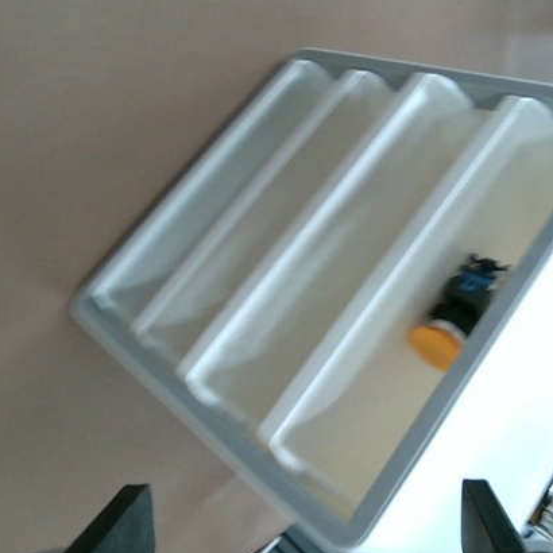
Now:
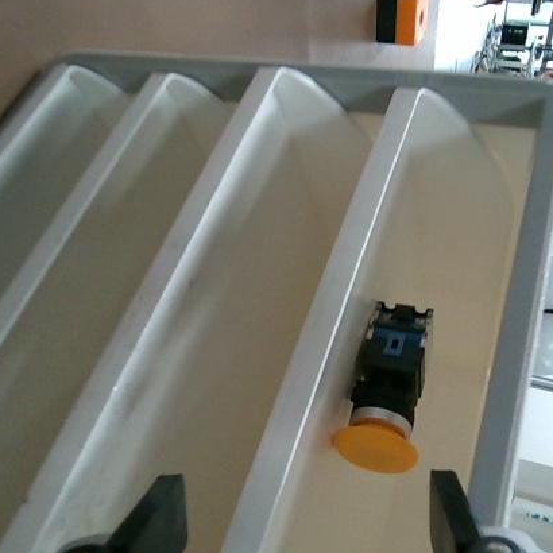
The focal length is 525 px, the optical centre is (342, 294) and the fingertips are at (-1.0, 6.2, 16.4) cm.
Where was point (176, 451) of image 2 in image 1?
[311, 318]
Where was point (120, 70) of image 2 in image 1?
[333, 64]
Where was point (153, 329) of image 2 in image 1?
[307, 237]
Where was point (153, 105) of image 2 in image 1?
[343, 91]
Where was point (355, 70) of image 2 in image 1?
[489, 78]
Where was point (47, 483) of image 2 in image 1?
[228, 314]
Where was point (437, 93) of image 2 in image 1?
[540, 102]
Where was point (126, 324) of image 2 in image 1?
[289, 231]
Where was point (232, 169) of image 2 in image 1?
[381, 140]
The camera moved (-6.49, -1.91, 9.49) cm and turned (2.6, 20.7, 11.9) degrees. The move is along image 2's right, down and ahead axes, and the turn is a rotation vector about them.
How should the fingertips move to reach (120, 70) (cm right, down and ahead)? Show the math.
In image 1: (333, 64)
Lens distortion: small
Without the rotation = (333, 64) rotated by (-2.6, -20.7, -11.9) degrees = (86, 100)
Parallax in x = 86 - 120 = -34 px
Pixels from centre = 86 - 342 = -256 px
Depth = (focal length * move right - pixels from centre * move ahead) / parallax = (525 * (-6.49) - (-256) * 9.49) / (-34) = (-3407.25 - (-2429.44)) / (-34) = -977.81 / (-34) = 28.8 cm
Right of the camera ~ -12.3 cm
Down from the camera ~ -12.4 cm
Offset = (right, down, depth) - fingertips = (-12.3, -12.4, 28.8) - (-1.0, 6.2, 16.4) = (-11.3, -18.6, 12.4) cm
If I closed now, would that point be between the fingertips? no
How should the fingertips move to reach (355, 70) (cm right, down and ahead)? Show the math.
In image 1: (489, 78)
Lens distortion: small
Without the rotation = (489, 78) rotated by (-2.6, -20.7, -11.9) degrees = (253, 104)
Parallax in x = 253 - 355 = -102 px
Pixels from centre = 253 - 342 = -89 px
Depth = (focal length * move right - pixels from centre * move ahead) / parallax = (525 * (-6.49) - (-89) * 9.49) / (-102) = (-3407.25 - (-844.61)) / (-102) = -2562.64 / (-102) = 25.1 cm
Right of the camera = (x - centre x) * depth / focal length = (355 - 342) * 25.1 / 525 = 0.6 cm
Down from the camera = (y - centre y) * depth / focal length = (70 - 294) * 25.1 / 525 = -10.7 cm
Offset = (right, down, depth) - fingertips = (0.6, -10.7, 25.1) - (-1.0, 6.2, 16.4) = (1.6, -16.9, 8.7) cm
If I closed now, would that point be between the fingertips? no
